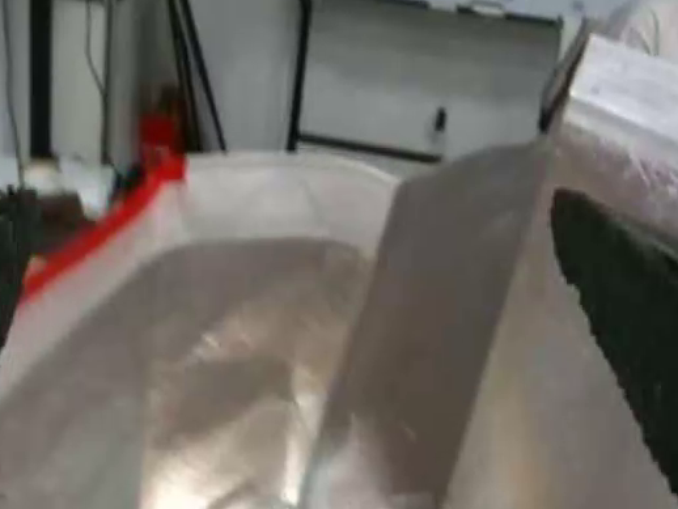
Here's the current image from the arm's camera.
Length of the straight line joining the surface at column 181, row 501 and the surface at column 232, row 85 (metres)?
About 2.733 metres.
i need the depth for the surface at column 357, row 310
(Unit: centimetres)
About 32.5 centimetres.
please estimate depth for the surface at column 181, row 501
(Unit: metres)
About 0.320 metres.
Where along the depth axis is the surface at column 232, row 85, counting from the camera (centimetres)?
About 292.9 centimetres.
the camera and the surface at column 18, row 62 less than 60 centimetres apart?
No.
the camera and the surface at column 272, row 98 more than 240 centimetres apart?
Yes.
